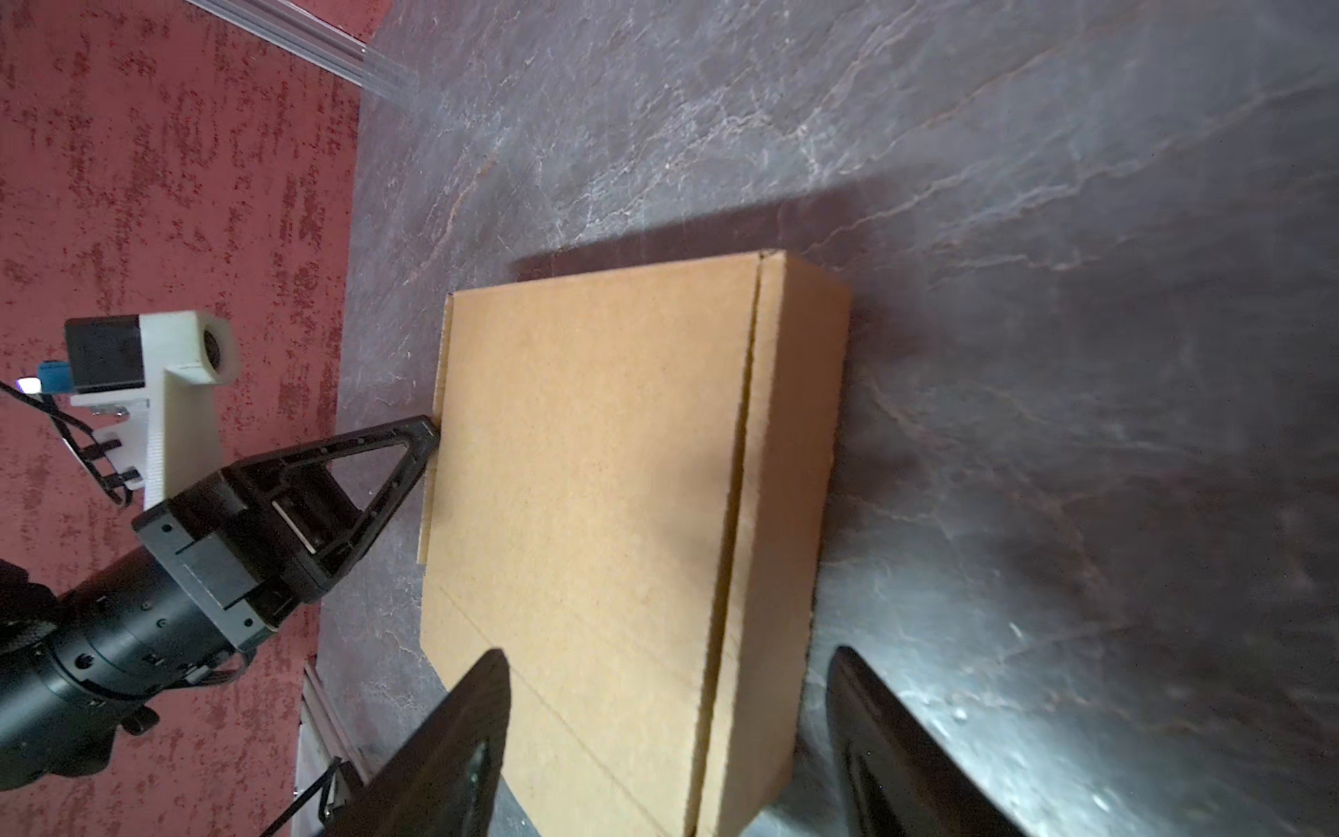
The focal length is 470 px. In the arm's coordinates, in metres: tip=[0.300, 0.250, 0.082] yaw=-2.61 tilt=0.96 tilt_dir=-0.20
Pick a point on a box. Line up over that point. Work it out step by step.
Box: at (639, 393)
Spot straight below the gripper: (732, 641)
Gap right in the image ~ -0.027 m
Gap up in the image ~ 0.058 m
Image right, in the arm's axes = (cos(yaw), sin(yaw)) = (cos(-2.61), sin(-2.61)) = (-0.862, -0.507)
Image up, in the arm's axes = (-sin(yaw), cos(yaw)) = (0.507, -0.862)
Move = gap right * image right + gap up * image up = -0.027 * (-0.862, -0.507) + 0.058 * (0.507, -0.862) = (0.053, -0.036) m
Target = tip + move = (0.300, 0.250) + (0.053, -0.036) = (0.353, 0.214) m
Length of the move = sqrt(0.053**2 + (-0.036)**2) = 0.064 m
Lined up already (within 0.02 m)? 0.064 >= 0.02, so no
